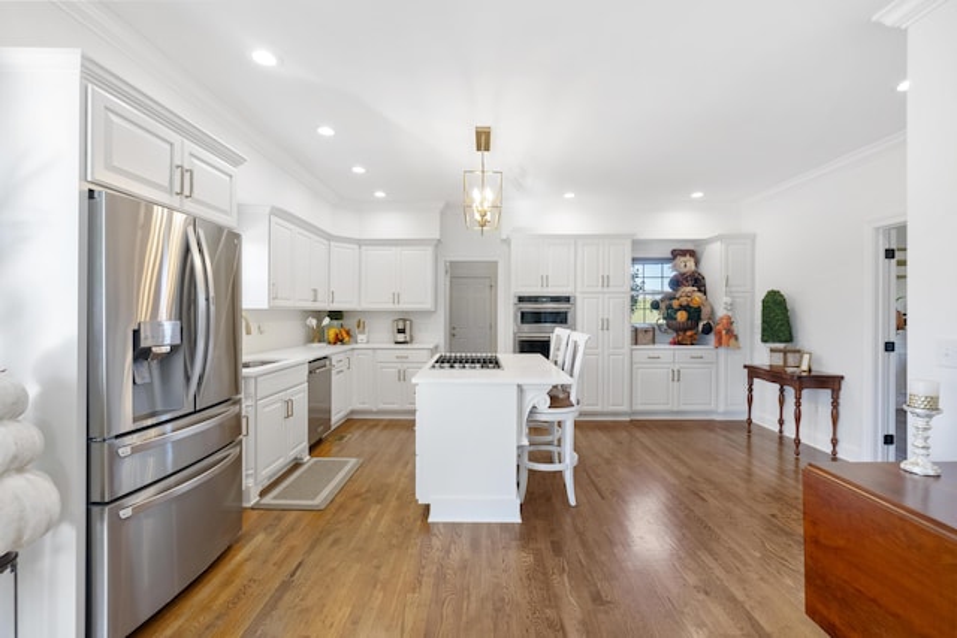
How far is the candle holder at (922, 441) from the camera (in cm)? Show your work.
Edges: (926, 408), (919, 476)
Physical span ≈ 22.2 cm
Span in pixels = √((926 - 919)² + (476 - 408)²) = 68 px
Focal length ≈ 430 px
Depth = focal length × physical span / span in pixels = 430 × 22.2 / 68 = 140.4 cm
